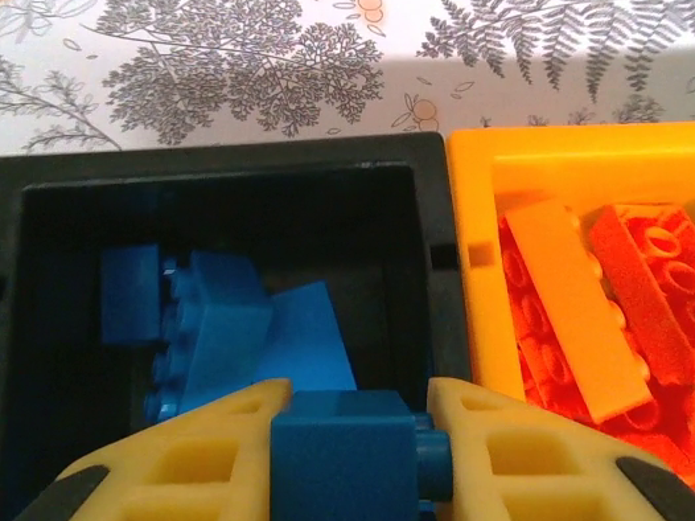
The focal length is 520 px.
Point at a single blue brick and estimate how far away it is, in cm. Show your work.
Pixel: (344, 438)
Edges: (271, 461), (449, 461)
Span in the image = 449 − 271 = 178 px
Physical span ≈ 2.3 cm
Depth = focal length × physical span ÷ span in the image = 520 × 2.3 ÷ 178 = 6.7 cm
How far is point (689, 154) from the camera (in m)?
0.143
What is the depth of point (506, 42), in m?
0.238
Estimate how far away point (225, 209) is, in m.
0.157
